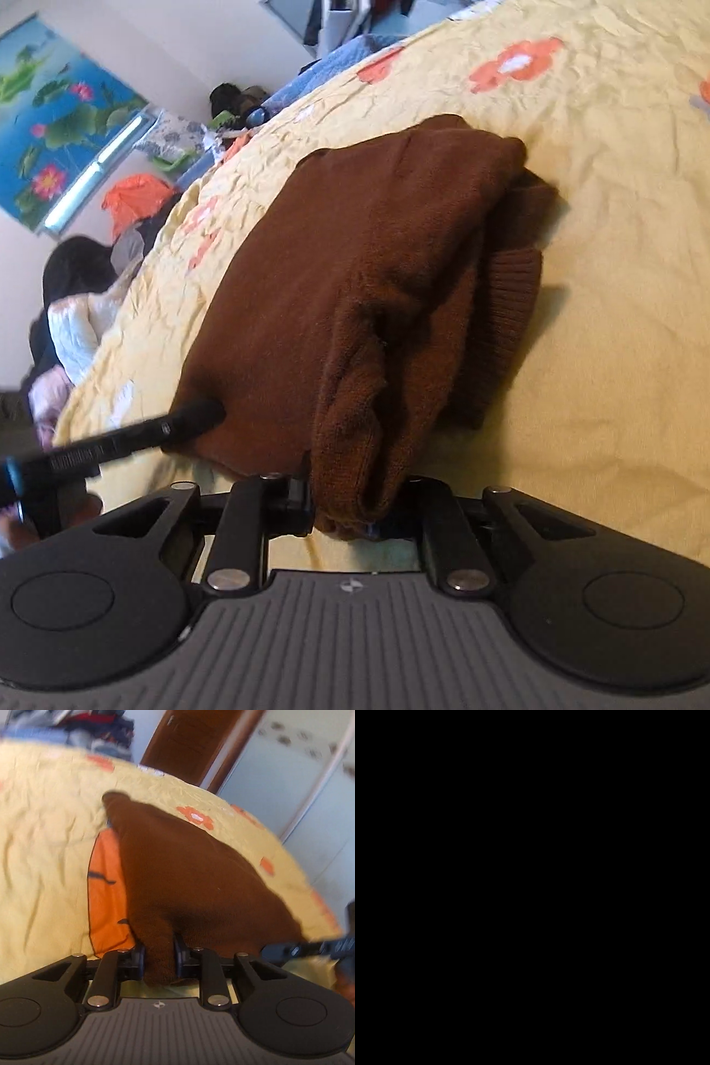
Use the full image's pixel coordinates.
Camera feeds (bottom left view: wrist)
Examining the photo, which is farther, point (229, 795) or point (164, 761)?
point (164, 761)

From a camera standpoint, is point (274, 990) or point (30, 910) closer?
point (274, 990)

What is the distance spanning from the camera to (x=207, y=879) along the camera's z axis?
0.19 m

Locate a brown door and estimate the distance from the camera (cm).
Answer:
(197, 743), 225.4 cm

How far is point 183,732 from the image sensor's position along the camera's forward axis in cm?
208.6

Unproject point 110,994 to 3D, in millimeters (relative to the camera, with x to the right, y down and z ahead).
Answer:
(-23, 37, 61)

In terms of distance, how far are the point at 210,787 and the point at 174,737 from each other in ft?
3.92

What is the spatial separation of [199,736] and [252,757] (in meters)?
1.42

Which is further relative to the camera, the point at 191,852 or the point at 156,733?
the point at 156,733

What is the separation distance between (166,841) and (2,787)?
0.28 metres

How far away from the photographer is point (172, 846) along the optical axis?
0.20 m

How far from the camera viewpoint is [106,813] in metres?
0.26

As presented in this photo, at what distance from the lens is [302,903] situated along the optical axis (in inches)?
16.55

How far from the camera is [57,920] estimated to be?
134 millimetres

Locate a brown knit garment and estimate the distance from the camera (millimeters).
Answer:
(189,871), 186 millimeters

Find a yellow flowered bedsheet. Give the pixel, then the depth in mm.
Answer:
(11, 833), 161 mm

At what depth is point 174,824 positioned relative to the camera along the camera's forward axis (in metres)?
0.26

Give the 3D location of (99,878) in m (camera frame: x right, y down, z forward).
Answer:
(-0.072, -0.008, 0.178)

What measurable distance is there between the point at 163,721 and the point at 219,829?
2.39m

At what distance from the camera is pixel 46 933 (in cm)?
12.3
